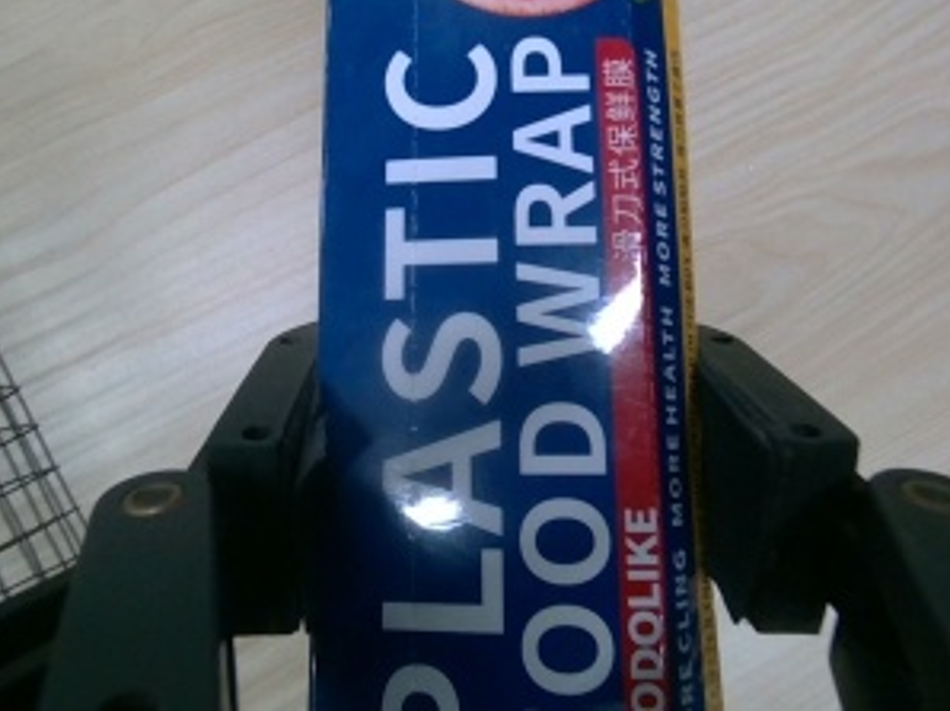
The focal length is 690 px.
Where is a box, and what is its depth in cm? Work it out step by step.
Position in the image: (511, 588)
Edge pixels: (323, 328), (690, 328)
Size in pixels = 690 - 323 = 367 px
Physical size ≈ 4.3 cm
Depth = focal length * physical size / size in pixels = 690 * 4.3 / 367 = 8.1 cm
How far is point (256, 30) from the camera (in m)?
0.248
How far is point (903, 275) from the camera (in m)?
0.270
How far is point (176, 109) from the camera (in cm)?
24.5
